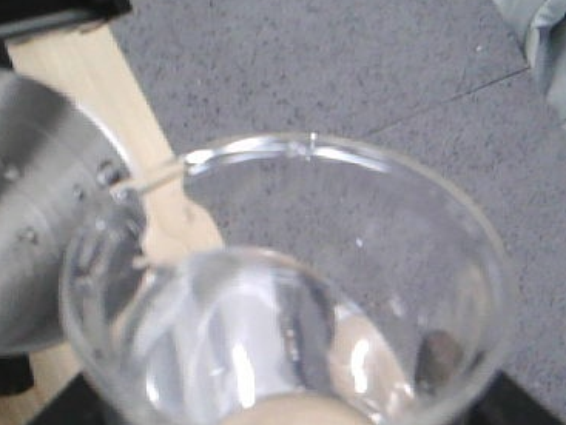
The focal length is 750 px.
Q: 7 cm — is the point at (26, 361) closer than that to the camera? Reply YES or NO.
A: NO
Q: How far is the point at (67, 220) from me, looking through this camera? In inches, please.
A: 5.0 in
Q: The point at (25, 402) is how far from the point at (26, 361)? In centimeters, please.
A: 7.9 cm
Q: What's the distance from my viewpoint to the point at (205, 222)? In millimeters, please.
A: 105 mm
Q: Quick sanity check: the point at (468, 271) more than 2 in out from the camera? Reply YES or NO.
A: YES
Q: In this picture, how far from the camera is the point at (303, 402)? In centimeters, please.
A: 10.1 cm
